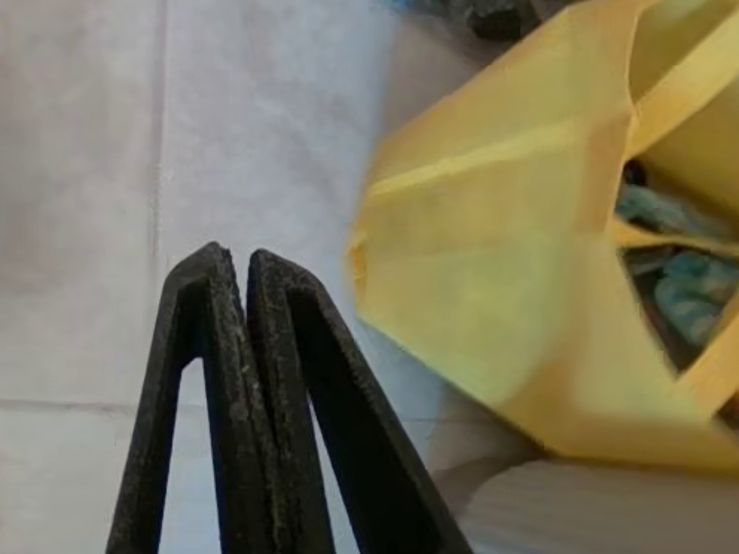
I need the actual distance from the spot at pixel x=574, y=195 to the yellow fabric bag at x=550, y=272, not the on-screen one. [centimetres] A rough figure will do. 6 cm
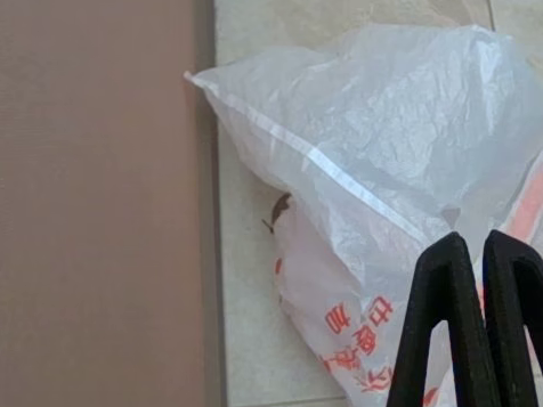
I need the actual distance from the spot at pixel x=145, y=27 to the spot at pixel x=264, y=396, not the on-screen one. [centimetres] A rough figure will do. 32 cm
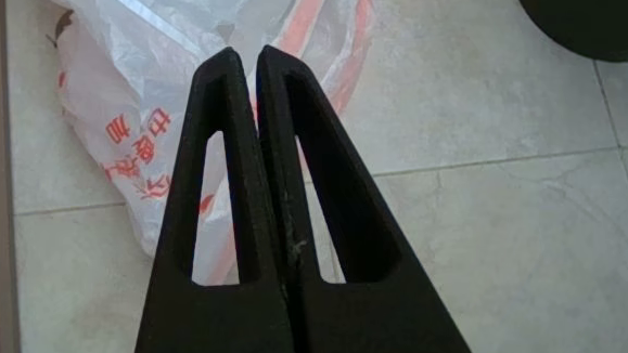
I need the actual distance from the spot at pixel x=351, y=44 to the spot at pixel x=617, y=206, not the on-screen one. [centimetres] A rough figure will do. 30 cm
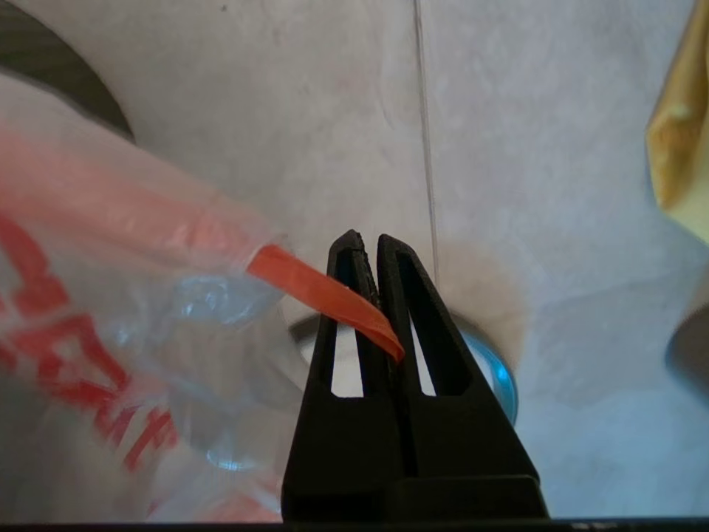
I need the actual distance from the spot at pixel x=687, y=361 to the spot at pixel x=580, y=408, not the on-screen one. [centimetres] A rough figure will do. 10 cm
